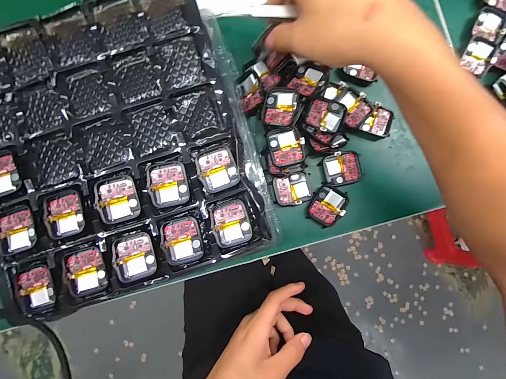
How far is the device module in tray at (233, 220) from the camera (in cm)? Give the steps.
Opposite edges: (224, 202), (236, 246)
True span ≈ 4.4 cm
Span in pixels = √((236 - 224)² + (246 - 202)²) = 46 px
Focal length ≈ 250 px
Distance = focal length × true span / span in pixels = 250 × 4.4 / 46 = 23.9 cm
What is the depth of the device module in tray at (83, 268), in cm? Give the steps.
Opposite edges: (78, 250), (90, 294)
True span ≈ 4.3 cm
Span in pixels = √((90 - 78)² + (294 - 250)²) = 46 px
Distance = focal length × true span / span in pixels = 250 × 4.3 / 46 = 23.4 cm
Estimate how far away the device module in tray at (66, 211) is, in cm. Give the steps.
Opposite edges: (63, 191), (63, 238)
True span ≈ 4.4 cm
Span in pixels = 238 - 191 = 47 px
Distance = focal length × true span / span in pixels = 250 × 4.4 / 47 = 23.4 cm
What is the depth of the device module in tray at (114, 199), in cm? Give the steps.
Opposite edges: (110, 178), (122, 222)
True span ≈ 4.3 cm
Span in pixels = √((122 - 110)² + (222 - 178)²) = 46 px
Distance = focal length × true span / span in pixels = 250 × 4.3 / 46 = 23.4 cm
